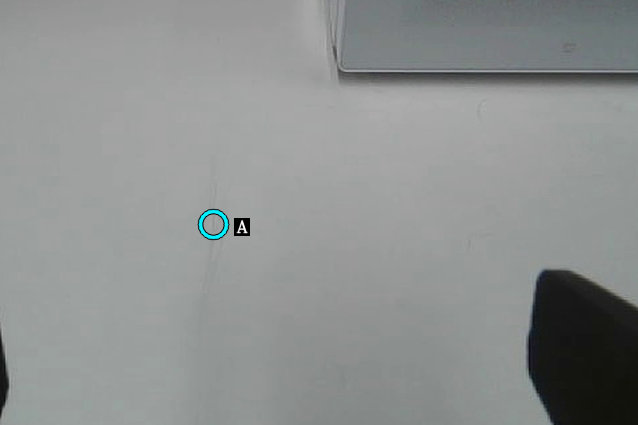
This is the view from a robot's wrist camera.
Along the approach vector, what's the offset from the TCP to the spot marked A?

Around 308 mm forward.

